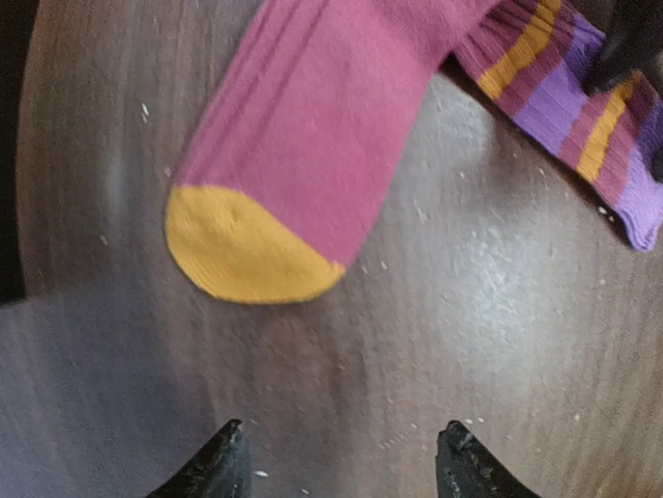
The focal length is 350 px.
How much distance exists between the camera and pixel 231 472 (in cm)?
7.6

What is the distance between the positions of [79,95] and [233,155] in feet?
0.31

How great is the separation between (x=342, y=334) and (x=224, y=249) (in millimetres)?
53

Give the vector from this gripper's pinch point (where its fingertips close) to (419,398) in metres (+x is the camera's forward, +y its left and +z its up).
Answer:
(0.038, -0.031, -0.003)

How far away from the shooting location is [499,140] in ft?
0.40

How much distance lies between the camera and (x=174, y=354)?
0.13 meters

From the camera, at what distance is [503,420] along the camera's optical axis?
135 millimetres

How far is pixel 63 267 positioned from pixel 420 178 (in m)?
0.15

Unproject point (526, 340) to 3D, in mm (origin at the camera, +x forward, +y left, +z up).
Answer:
(131, -79, -34)

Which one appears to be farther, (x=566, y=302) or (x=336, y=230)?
(x=566, y=302)

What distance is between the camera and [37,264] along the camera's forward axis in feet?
0.39

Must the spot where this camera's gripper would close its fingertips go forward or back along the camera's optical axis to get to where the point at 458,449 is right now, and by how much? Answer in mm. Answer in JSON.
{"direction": "back", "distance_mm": 18}

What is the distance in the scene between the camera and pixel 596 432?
0.456ft

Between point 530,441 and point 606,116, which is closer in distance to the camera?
point 606,116

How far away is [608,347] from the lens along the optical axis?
5.26 inches

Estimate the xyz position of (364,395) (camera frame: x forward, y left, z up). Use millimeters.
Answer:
(130, -9, -54)

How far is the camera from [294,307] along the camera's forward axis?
0.13 meters

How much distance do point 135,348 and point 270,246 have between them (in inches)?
3.14

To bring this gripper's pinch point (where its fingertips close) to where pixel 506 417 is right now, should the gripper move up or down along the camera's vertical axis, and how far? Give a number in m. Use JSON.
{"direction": "down", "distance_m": 0.018}

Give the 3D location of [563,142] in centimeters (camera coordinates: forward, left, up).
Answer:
(11.6, -9.0, 4.7)

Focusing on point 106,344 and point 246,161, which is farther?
point 106,344

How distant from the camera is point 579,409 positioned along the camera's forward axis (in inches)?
5.37

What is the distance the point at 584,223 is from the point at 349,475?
0.15 m

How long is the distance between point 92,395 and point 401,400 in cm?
14.1

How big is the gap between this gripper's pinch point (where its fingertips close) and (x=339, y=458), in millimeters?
51
